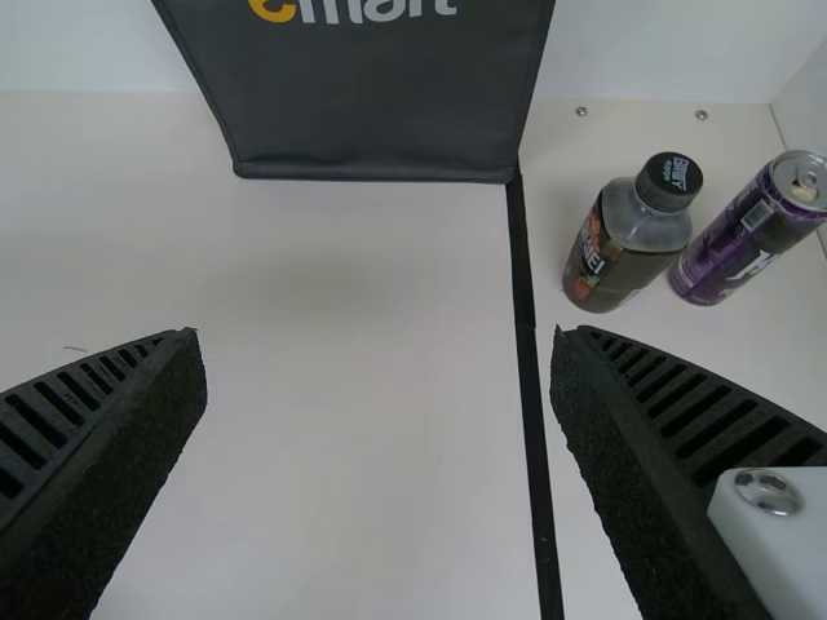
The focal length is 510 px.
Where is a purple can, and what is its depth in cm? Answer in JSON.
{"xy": [750, 233], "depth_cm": 39.2}
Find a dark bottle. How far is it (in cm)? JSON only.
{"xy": [627, 239], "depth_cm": 37.6}
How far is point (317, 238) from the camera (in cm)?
51.3
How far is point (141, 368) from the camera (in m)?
0.093
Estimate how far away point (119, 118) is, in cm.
57.8
